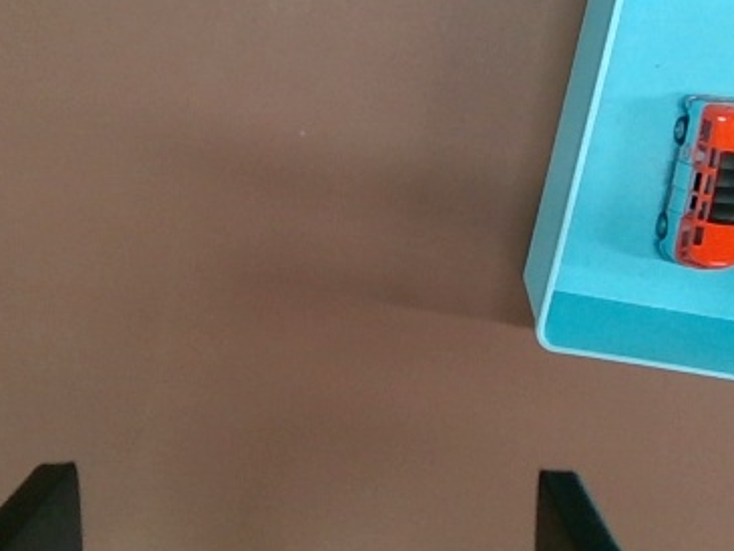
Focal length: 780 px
Is pixel <37, 417> farther from the camera than pixel <31, 77>, or is it the other way around? Answer in a sentence.
Pixel <37, 417> is deeper.
Say the depth of pixel <21, 328>. Answer in a sentence.
The camera is 62.1 cm from pixel <21, 328>.
am i right that pixel <556, 409> is further from camera than pixel <67, 59>
Answer yes or no.
yes
Distance from pixel <37, 417> to pixel <67, 59>? Tell me briefly.
~29.2 cm
Tell me the distance from the viewpoint to pixel <242, 427>. Answer in a sentence.
It's roughly 64.8 cm from the lens.
What's the z-distance of pixel <39, 179> from the camera? Tell me briefly.
Looks like 58.4 cm.
Length of the straight line joining pixel <31, 77> and pixel <556, 409>? Answer in a sentence.
It's about 48.1 cm.
